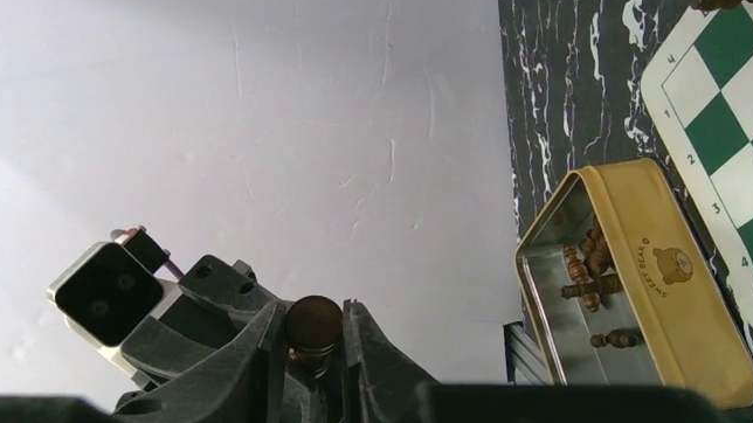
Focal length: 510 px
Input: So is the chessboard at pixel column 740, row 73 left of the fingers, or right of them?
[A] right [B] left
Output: A
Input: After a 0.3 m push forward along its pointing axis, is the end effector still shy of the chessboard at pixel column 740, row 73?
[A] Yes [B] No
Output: B
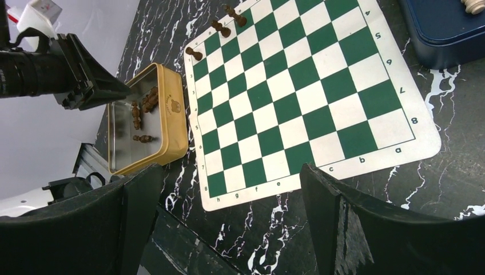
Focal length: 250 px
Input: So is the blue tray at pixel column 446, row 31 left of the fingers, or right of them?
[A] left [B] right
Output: B
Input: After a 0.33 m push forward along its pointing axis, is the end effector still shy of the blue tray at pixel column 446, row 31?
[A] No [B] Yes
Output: A
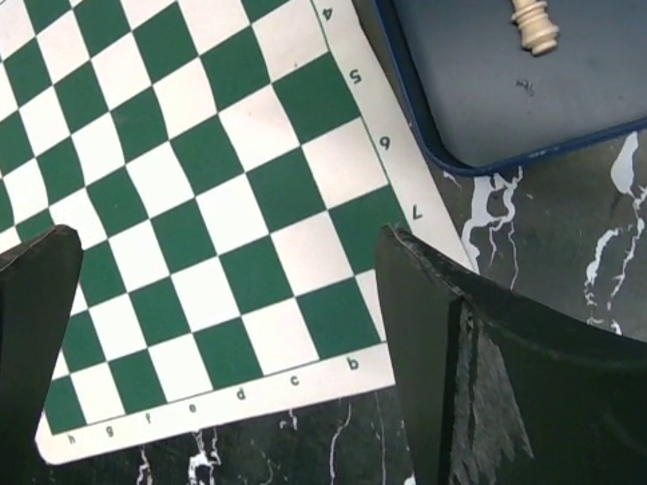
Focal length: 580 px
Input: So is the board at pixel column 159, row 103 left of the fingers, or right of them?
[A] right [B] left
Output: B
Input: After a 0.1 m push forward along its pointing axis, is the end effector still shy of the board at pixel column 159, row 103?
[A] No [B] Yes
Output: B
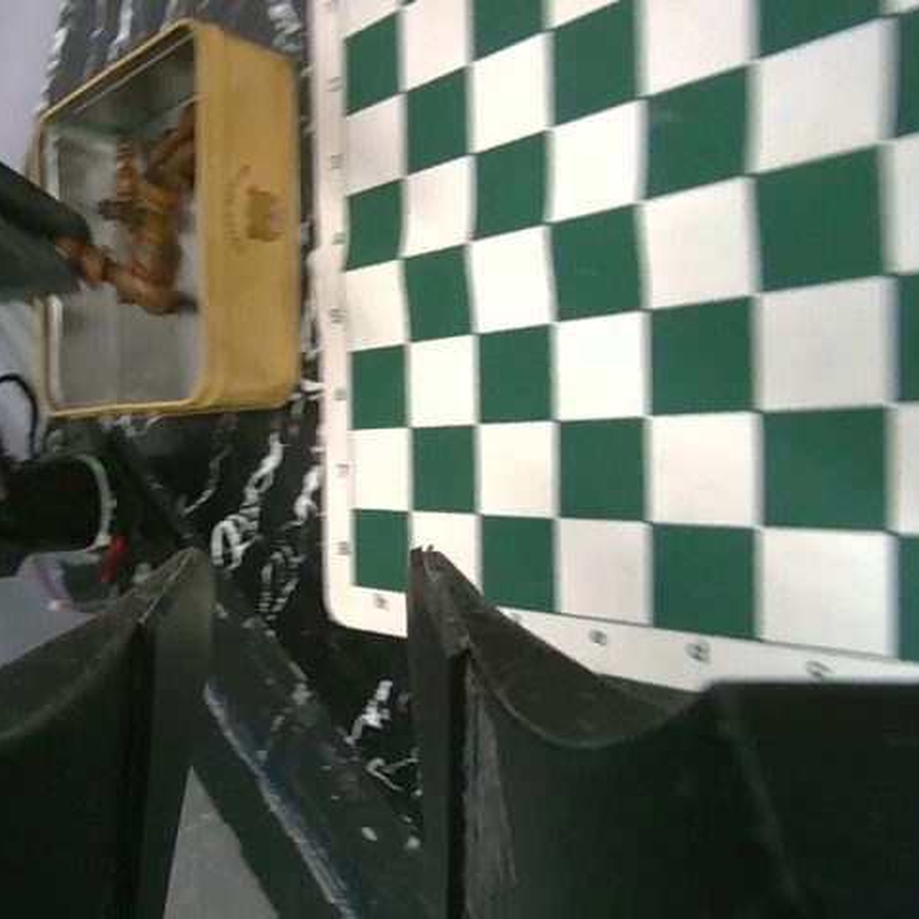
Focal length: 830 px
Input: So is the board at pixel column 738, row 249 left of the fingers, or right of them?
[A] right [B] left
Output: A
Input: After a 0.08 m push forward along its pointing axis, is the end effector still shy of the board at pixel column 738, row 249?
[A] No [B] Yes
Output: B
